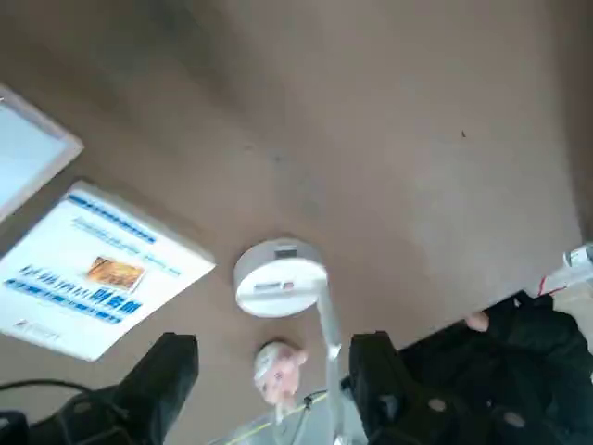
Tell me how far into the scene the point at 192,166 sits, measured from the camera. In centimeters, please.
~34.5 cm
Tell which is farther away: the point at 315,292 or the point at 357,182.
the point at 315,292
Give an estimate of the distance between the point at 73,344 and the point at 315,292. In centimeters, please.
~32.4 cm
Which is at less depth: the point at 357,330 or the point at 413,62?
the point at 413,62
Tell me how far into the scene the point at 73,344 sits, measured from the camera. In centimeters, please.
~46.5 cm
